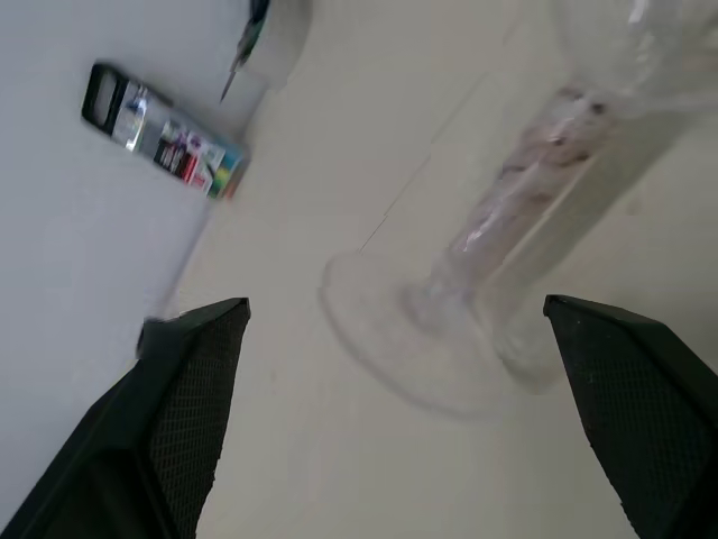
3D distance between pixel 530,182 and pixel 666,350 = 101 millimetres
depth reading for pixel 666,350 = 70 millimetres
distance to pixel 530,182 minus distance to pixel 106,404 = 99 millimetres
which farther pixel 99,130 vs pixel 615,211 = pixel 99,130
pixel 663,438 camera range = 66 millimetres
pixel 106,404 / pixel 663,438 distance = 81 millimetres
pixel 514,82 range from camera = 193 millimetres
